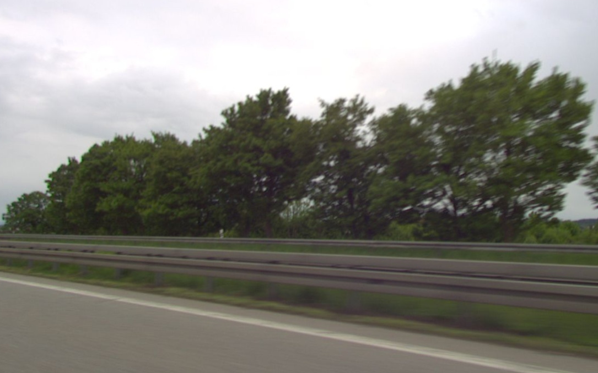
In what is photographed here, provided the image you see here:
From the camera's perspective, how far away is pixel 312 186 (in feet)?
131

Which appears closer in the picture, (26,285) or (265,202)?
(26,285)

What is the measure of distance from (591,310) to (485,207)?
26.1m

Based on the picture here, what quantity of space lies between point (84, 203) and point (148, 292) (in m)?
53.7

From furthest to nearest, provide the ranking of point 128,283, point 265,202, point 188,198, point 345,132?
point 188,198 → point 265,202 → point 345,132 → point 128,283

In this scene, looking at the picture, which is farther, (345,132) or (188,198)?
(188,198)

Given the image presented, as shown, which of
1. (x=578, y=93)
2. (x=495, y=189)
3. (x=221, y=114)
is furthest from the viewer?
(x=221, y=114)

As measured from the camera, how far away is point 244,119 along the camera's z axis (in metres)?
44.1

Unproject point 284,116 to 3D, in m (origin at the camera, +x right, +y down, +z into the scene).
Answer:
(-1.09, -5.05, 41.67)

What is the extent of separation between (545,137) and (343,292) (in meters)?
19.7

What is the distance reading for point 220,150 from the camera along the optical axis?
43.4 m

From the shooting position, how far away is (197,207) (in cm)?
5211

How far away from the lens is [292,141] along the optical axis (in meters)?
39.3

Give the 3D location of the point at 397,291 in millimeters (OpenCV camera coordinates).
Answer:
(1417, 1467, 7774)

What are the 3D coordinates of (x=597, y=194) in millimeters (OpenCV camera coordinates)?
(15342, 375, 27270)

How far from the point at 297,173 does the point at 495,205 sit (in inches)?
576

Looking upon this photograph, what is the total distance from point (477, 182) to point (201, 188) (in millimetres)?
25030

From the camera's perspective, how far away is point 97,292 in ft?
40.3

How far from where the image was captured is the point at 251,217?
43.6 m

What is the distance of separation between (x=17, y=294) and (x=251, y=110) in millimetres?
30285

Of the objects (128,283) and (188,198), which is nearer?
(128,283)

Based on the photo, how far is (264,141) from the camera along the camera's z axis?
4109 cm

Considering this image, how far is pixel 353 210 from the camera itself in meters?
38.1
